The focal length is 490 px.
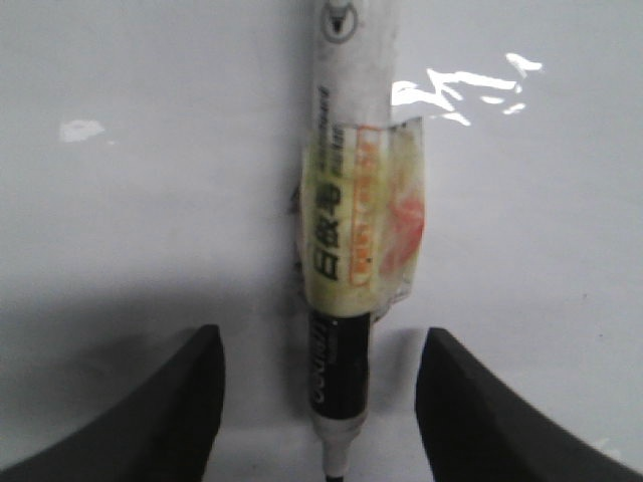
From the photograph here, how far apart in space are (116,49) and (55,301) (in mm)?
67

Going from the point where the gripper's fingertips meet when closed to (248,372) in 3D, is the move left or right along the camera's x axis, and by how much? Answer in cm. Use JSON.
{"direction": "left", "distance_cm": 2.0}

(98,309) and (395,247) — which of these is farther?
(98,309)

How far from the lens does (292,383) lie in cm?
13.9

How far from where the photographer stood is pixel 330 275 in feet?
0.332

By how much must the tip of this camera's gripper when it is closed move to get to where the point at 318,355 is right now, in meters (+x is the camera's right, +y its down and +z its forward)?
(0.000, -0.003, -0.005)

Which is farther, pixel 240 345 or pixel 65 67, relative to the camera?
pixel 240 345

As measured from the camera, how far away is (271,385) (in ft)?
0.458

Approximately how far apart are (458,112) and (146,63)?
7.3 cm

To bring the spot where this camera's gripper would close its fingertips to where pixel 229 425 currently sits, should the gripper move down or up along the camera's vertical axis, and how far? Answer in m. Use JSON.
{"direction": "down", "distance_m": 0.026}

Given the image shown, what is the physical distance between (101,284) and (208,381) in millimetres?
49

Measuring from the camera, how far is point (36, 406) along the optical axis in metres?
0.142

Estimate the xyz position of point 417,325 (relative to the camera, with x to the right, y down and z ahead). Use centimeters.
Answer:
(2.6, 2.8, 13.4)

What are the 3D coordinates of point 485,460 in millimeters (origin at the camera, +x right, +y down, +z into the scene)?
(25, 36, 75)

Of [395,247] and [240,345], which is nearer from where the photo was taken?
[395,247]

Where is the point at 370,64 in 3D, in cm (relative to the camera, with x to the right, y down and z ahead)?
(0.8, -2.7, 8.6)

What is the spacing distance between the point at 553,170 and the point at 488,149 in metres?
0.017

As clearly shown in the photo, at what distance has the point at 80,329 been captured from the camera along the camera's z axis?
0.134 metres

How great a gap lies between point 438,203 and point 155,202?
70 mm

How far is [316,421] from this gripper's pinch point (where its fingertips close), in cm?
1.5

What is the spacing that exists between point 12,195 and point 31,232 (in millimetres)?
10

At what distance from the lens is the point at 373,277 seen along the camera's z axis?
0.341 ft

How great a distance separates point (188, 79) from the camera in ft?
0.374

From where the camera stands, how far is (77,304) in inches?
5.18

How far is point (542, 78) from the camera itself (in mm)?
114
